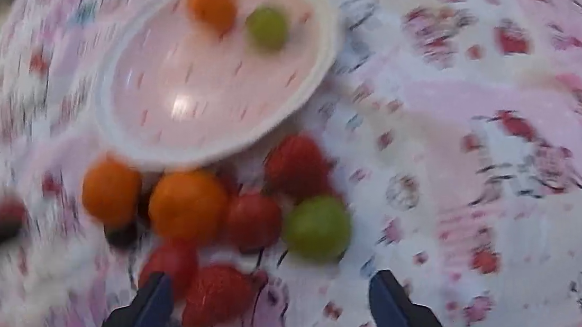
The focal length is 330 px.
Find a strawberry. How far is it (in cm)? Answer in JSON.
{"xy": [220, 293], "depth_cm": 14.2}
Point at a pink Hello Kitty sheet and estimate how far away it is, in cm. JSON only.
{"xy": [509, 110], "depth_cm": 14.5}
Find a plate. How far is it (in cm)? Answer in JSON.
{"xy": [182, 96], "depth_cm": 23.5}
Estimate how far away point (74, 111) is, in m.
0.262
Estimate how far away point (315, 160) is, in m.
0.163
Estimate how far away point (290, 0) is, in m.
0.224
